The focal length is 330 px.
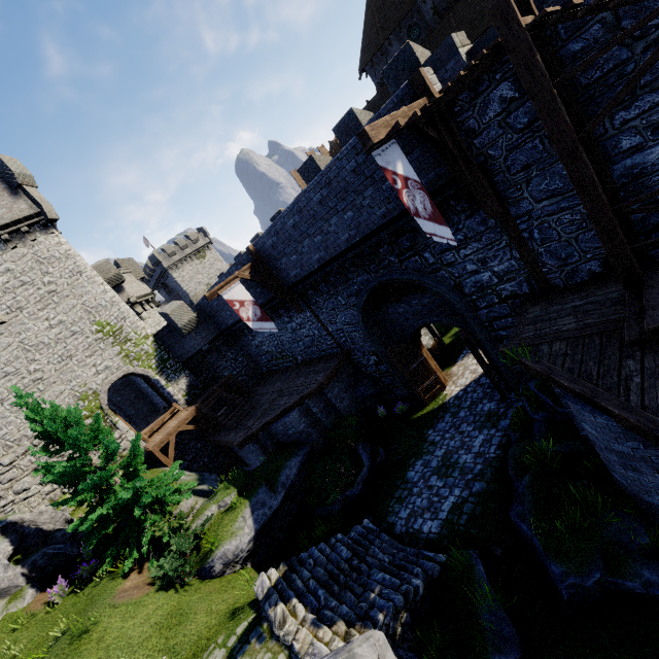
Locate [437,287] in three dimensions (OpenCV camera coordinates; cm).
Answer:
(380, -147, 1164)

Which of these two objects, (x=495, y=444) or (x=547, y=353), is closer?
(x=547, y=353)

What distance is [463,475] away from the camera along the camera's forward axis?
11.0 m

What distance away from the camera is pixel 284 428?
51.7ft

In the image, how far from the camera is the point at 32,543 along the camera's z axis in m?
13.2

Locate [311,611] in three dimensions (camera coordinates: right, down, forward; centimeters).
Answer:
(-44, 689, 806)

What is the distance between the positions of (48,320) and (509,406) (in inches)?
940

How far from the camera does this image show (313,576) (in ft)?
30.5

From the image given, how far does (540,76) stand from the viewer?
5.86 meters

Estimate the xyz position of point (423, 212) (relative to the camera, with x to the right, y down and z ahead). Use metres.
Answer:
(2.11, -2.61, 7.36)

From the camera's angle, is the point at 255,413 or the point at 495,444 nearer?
the point at 495,444

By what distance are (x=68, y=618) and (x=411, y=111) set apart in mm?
16418

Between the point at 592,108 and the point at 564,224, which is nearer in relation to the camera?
the point at 592,108

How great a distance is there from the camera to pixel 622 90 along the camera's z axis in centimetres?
546

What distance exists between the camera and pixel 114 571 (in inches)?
468

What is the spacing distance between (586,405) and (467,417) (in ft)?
24.4

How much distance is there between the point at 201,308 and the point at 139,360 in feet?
16.6

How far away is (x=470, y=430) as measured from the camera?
42.0ft

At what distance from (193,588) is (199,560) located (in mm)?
855

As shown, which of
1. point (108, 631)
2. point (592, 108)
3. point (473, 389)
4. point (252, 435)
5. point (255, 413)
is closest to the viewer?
point (592, 108)

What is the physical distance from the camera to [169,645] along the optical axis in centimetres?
893

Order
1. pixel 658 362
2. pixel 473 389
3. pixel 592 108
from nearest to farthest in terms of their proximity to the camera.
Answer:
pixel 658 362 → pixel 592 108 → pixel 473 389

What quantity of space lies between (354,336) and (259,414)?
6.59 meters
